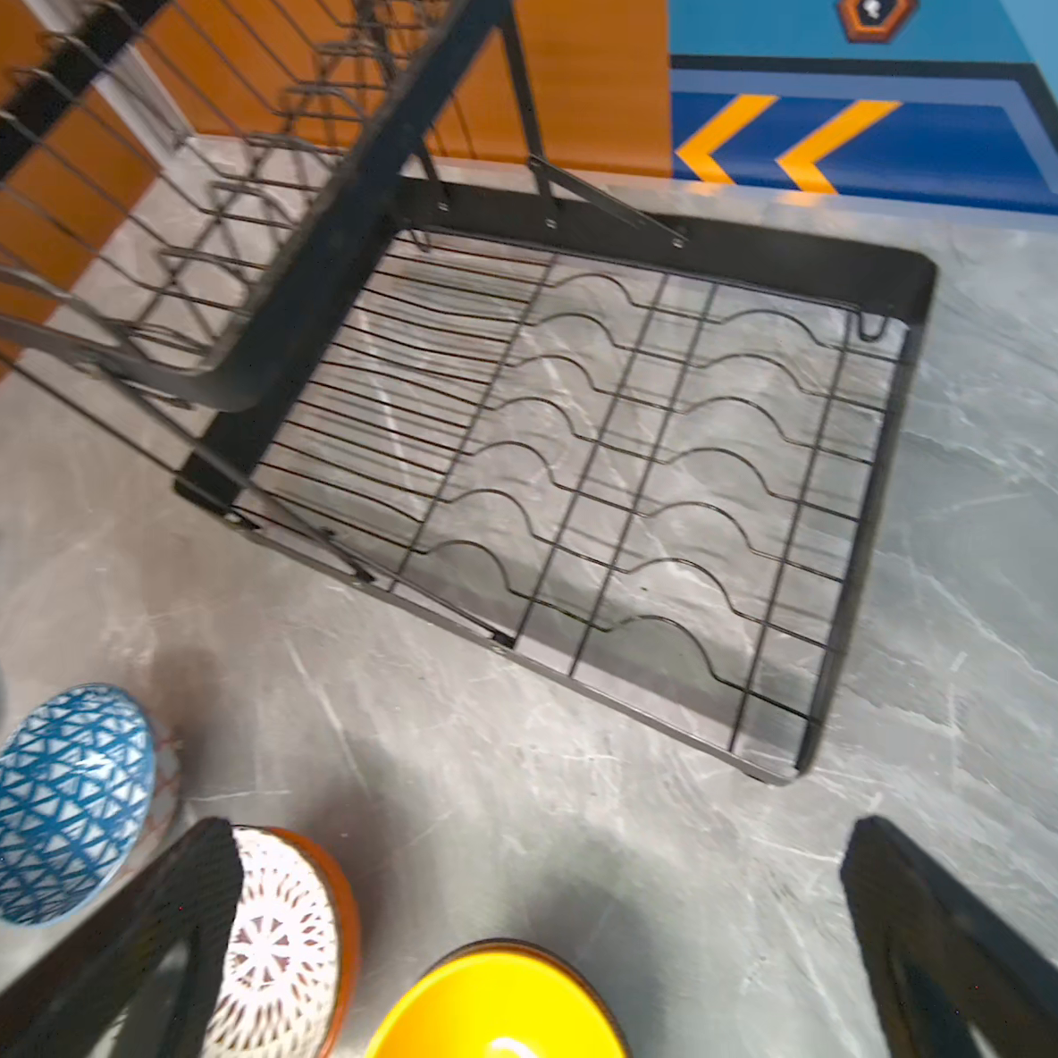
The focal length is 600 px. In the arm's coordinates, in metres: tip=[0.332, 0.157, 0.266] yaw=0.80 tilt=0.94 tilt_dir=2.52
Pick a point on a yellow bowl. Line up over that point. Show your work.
Yellow bowl: at (502, 1000)
Where the gripper would land: (656, 839)
Offset right in the image ~ -0.065 m
Offset up in the image ~ -0.058 m
Image right, in the arm's axes = (cos(yaw), sin(yaw)) = (cos(0.80), sin(0.80)) = (0.697, 0.717)
Image up, in the arm's axes = (-sin(yaw), cos(yaw)) = (-0.717, 0.697)
Move = offset right * image right + offset up * image up = -0.065 * (0.697, 0.717) + (-0.058) * (-0.717, 0.697) = (-0.004, -0.087) m
Target = tip + move = (0.332, 0.157) + (-0.004, -0.087) = (0.328, 0.070) m
Distance to move = sqrt((-0.004)**2 + (-0.087)**2) = 0.087 m
Lined up before the move (within 0.02 m)? 0.087 >= 0.02, so no
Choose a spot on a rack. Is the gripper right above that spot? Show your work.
Rack: at (549, 407)
Where the gripper would land: (656, 839)
Offset right in the image ~ -0.057 m
Offset up in the image ~ 0.257 m
Image right, in the arm's axes = (cos(yaw), sin(yaw)) = (cos(0.80), sin(0.80)) = (0.697, 0.717)
Image up, in the arm's axes = (-sin(yaw), cos(yaw)) = (-0.717, 0.697)
Move = offset right * image right + offset up * image up = -0.057 * (0.697, 0.717) + 0.257 * (-0.717, 0.697) = (-0.224, 0.138) m
Target = tip + move = (0.332, 0.157) + (-0.224, 0.138) = (0.108, 0.295) m
Distance to move = sqrt((-0.224)**2 + 0.138**2) = 0.263 m
Lined up (within 0.02 m)? 0.263 >= 0.02, so no
